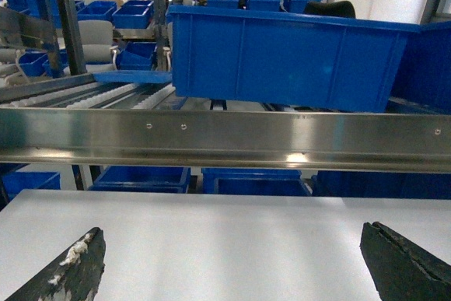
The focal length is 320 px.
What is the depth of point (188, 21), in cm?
58.7
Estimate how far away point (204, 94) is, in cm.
64.5
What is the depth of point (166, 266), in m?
0.447
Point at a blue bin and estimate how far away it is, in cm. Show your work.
Location: (329, 62)
Endpoints: (286, 104), (294, 14)
Span in pixels = √((294 − 286)² + (104 − 14)²) = 90 px
Actual span ≈ 16.9 cm
Depth = focal length × actual span ÷ span in pixels = 320 × 16.9 ÷ 90 = 60.1 cm
